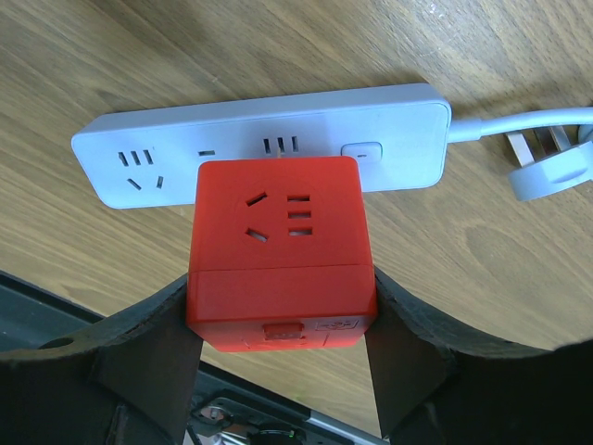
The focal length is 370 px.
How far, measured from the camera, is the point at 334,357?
0.326 metres

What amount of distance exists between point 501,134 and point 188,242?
0.195 meters

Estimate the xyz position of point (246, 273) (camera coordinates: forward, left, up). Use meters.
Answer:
(0.114, 0.016, -0.015)

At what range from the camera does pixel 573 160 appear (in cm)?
15.4

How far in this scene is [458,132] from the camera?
0.165 meters

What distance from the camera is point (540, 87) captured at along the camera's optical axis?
0.169 metres

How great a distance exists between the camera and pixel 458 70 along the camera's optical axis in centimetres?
16.6

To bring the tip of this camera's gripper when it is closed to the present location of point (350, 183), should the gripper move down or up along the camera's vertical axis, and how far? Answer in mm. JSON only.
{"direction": "up", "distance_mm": 34}

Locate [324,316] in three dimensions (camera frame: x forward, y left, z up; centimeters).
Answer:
(11.0, -0.8, -2.7)

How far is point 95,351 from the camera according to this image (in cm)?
6.7

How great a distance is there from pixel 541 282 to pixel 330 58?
211mm

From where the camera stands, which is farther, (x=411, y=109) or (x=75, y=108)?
(x=75, y=108)

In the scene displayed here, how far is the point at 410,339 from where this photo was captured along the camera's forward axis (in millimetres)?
81

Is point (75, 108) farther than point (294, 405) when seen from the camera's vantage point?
No

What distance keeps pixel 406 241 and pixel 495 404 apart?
187 mm

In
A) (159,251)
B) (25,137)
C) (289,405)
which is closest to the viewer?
(25,137)

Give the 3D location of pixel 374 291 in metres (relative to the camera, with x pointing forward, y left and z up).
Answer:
(0.113, -0.023, -0.020)

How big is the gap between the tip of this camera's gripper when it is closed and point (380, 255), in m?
0.111

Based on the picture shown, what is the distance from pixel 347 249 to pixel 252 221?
33 millimetres

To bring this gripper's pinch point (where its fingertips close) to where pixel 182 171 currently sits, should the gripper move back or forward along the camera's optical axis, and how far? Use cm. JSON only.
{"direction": "forward", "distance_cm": 2.7}

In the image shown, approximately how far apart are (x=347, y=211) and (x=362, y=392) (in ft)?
0.987

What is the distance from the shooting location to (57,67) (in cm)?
17.4

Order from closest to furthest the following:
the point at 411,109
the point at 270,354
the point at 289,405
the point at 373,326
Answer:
the point at 373,326, the point at 411,109, the point at 270,354, the point at 289,405

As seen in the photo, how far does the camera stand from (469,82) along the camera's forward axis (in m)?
0.169

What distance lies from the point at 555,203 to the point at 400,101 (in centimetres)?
12.7

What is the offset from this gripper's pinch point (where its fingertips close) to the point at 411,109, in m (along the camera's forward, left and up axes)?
(0.002, -0.052, 0.067)

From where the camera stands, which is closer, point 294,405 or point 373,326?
point 373,326
